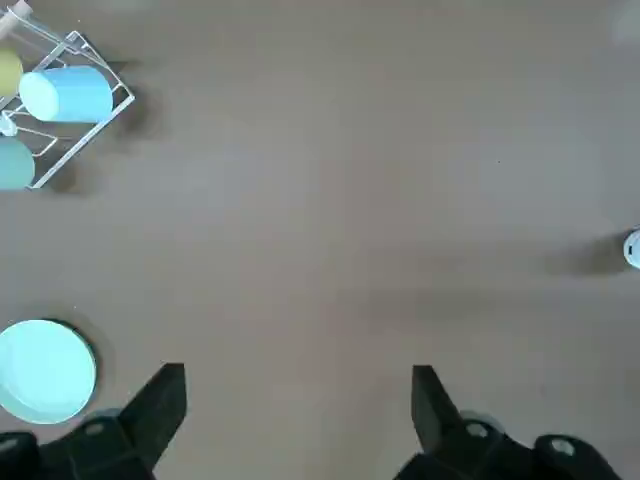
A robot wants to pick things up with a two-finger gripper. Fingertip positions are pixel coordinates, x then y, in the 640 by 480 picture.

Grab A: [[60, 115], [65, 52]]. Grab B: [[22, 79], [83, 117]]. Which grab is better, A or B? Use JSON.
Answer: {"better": "B", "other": "finger_hits_object"}

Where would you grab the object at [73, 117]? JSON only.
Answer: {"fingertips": [[36, 67], [73, 129]]}

